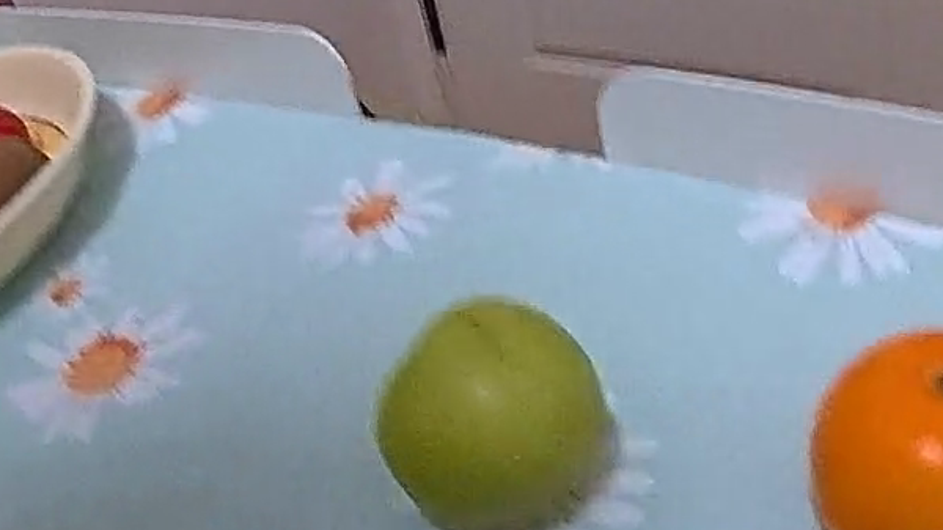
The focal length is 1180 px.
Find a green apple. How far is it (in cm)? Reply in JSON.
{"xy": [491, 417], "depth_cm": 25.7}
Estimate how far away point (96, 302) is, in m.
0.378
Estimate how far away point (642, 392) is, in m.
0.311
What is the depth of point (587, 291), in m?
0.343
